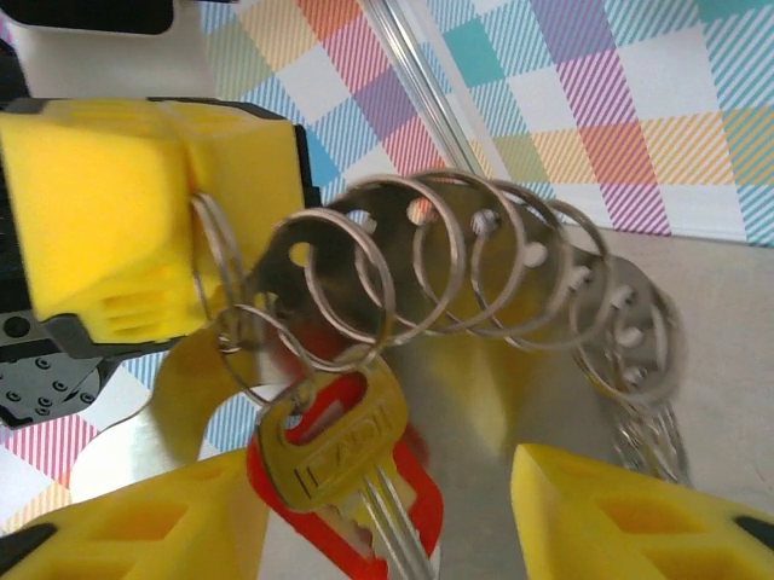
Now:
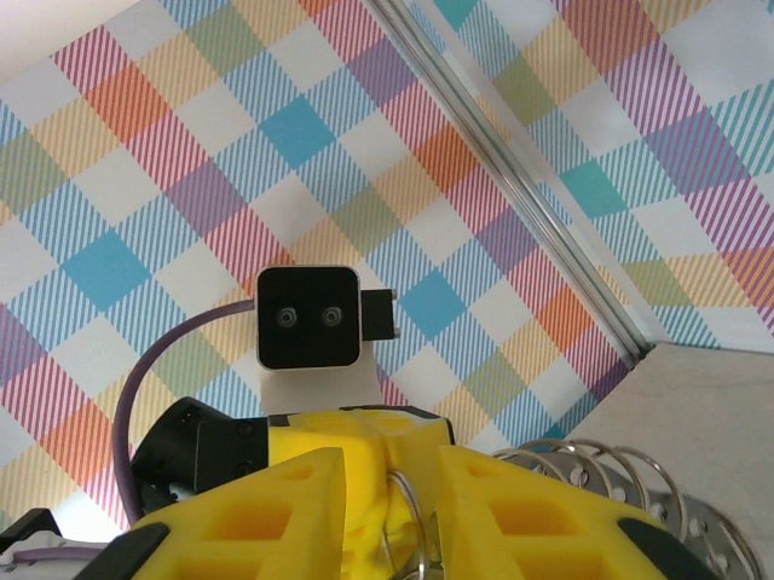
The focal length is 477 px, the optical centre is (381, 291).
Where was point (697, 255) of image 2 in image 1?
[559, 130]
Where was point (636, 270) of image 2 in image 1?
[505, 145]
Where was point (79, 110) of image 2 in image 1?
out of view
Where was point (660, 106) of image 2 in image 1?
out of view
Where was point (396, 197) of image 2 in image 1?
[266, 38]
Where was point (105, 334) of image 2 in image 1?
out of view
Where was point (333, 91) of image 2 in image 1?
out of view
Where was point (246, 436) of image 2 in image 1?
moved
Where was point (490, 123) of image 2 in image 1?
out of view
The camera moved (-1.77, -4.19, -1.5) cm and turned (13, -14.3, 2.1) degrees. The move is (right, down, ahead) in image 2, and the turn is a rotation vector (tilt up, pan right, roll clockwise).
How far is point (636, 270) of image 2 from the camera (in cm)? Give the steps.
In image 1: (505, 145)
Lens distortion: small
With the camera's turn undone = (505, 145) rotated by (-13, 14.3, -2.1) degrees = (631, 242)
Shift in y = 242 − 270 = -28 px
Pixels from centre = 242 − 291 = -49 px
Depth = (focal length × move down − pixels from centre × move ahead) / shift = (477 × (-4.19) − (-49) × (-1.5)) / (-28) = (-1998.63 − 73.5) / (-28) = -2072.13 / (-28) = 74.0 cm
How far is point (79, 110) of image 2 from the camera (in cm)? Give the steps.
In image 1: out of view, so can't triangulate
Depth by eye ≈ 67.7 cm
